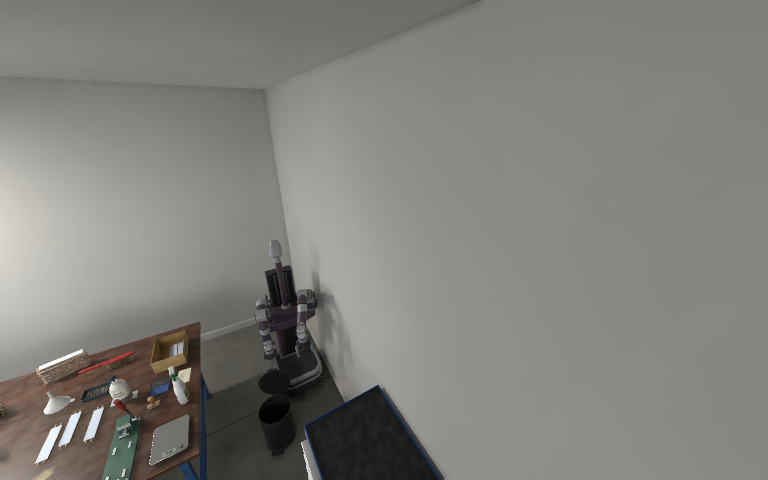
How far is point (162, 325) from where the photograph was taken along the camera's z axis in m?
2.938

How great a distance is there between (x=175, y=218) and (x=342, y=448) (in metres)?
2.590

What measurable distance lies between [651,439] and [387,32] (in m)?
1.185

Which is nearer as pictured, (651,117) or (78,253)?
(651,117)

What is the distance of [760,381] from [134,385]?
9.150 feet

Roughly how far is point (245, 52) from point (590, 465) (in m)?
1.743

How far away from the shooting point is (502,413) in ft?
2.710

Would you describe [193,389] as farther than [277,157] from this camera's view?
No

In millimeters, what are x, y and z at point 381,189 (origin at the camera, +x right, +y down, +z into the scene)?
(-11, -216, 1154)

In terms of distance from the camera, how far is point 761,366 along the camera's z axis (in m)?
0.376

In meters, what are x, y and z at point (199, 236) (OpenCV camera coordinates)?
(-1.932, -0.037, 2.819)

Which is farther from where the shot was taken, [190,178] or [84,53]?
[190,178]

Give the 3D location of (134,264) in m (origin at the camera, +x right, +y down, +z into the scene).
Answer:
(-2.422, 0.238, 2.613)

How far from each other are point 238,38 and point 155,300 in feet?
9.813

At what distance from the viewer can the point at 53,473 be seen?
138.8 centimetres

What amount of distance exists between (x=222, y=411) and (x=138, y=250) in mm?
1719

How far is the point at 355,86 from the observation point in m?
1.154

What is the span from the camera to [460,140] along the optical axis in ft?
2.421

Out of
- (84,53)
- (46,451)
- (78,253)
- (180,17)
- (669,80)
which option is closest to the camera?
(669,80)

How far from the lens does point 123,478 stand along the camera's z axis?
1360mm

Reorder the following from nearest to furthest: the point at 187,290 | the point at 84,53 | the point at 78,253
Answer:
the point at 84,53, the point at 78,253, the point at 187,290

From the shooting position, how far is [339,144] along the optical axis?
1.423m

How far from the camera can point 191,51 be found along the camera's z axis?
1.106 m
